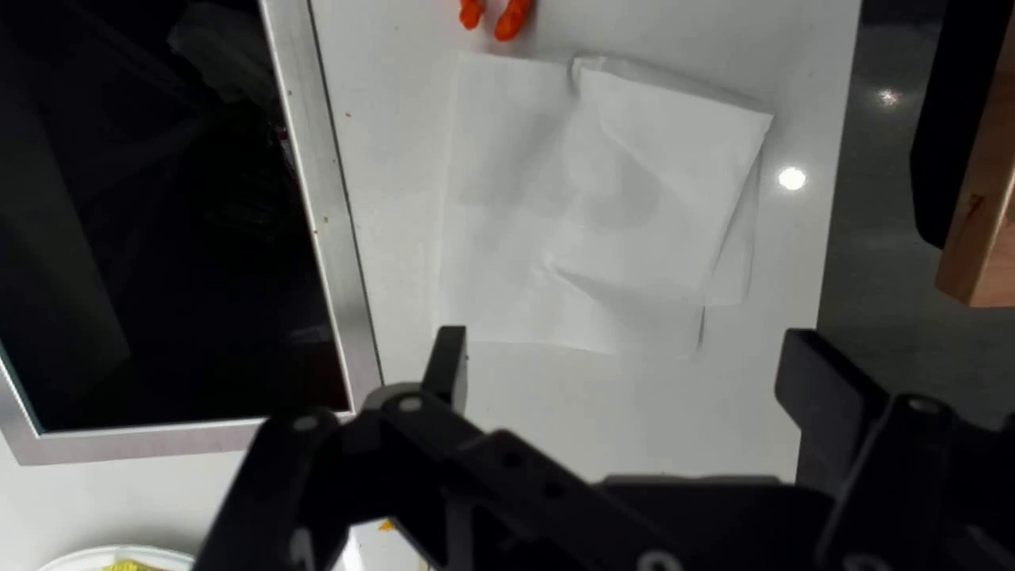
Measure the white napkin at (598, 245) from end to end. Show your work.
Physical size: about 12.5 cm
Edge pixels: (588, 350), (618, 60)
Size in pixels = sqrt((618 - 588)^2 + (350 - 60)^2) = 292 px
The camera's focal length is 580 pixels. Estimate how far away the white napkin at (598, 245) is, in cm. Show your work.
Depth = focal length * physical size / size in pixels = 580 * 12.5 / 292 = 24.8 cm
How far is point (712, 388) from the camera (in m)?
0.282
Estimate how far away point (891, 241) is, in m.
1.151
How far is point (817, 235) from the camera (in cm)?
25.3
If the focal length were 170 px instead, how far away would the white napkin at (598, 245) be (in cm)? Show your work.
Depth = focal length * physical size / size in pixels = 170 * 12.5 / 292 = 7.3 cm
